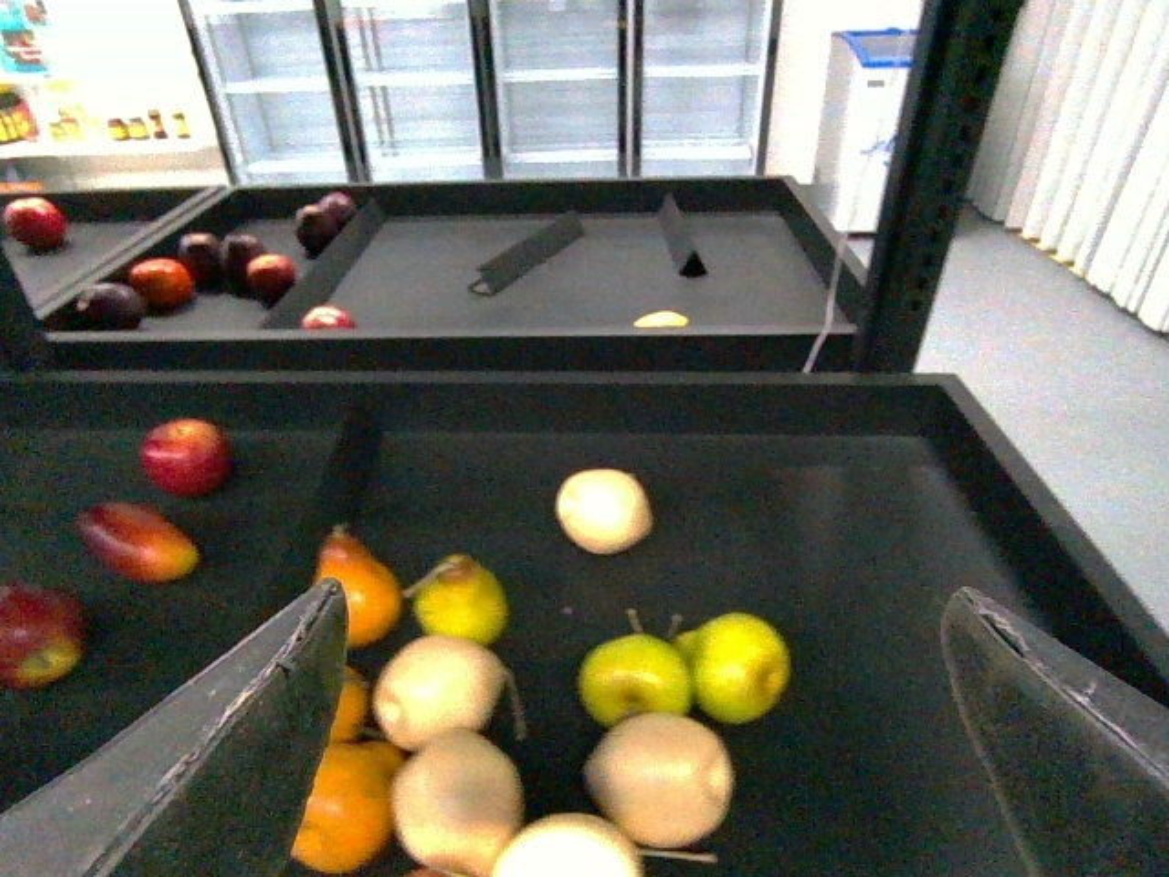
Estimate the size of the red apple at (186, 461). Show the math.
Physical size ≈ 8.6 cm
Edges: (186, 419), (186, 496)
Size in the image = 496 - 419 = 77 px
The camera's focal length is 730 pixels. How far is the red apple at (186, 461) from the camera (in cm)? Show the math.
Depth = focal length · physical size / size in the image = 730 · 8.6 / 77 = 81.5 cm
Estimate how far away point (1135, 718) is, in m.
0.071
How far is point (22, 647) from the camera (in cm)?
55.1
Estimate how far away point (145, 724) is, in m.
0.070
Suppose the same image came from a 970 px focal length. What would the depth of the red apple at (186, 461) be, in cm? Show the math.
Depth = focal length · physical size / size in the image = 970 · 8.6 / 77 = 108.3 cm
